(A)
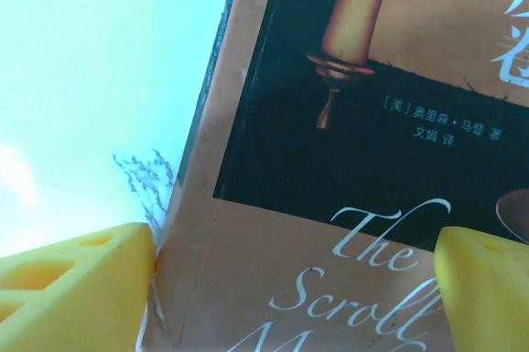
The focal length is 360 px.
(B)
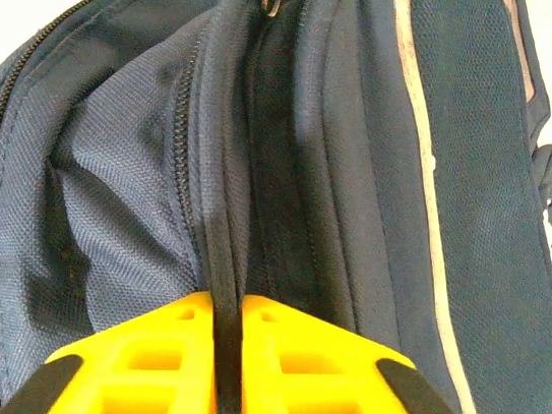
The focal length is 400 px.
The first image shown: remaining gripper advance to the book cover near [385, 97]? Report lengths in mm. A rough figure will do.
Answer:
about 18mm
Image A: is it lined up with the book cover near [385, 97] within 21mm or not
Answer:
nope
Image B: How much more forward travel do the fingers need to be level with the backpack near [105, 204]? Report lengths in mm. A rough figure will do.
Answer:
about 16mm
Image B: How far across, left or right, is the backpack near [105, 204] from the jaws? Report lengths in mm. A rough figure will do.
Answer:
left by 31mm
